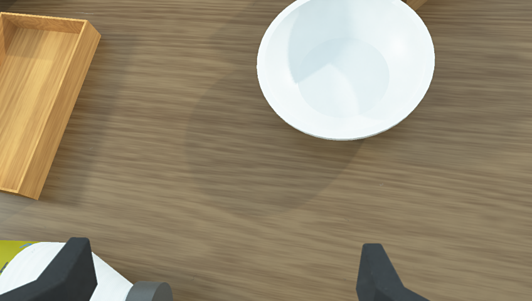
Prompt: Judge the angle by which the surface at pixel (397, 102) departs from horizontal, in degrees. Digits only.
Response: 44

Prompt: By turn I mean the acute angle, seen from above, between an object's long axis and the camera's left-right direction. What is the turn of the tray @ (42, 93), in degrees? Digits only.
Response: 77

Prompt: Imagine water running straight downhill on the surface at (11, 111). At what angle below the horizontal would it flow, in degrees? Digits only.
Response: 0

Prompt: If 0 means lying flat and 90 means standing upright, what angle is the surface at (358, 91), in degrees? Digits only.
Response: 0

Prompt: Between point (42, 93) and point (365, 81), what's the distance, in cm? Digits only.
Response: 22.5

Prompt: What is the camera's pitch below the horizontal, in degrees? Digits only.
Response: 68

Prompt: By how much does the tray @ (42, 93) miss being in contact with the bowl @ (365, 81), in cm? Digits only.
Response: 13.1

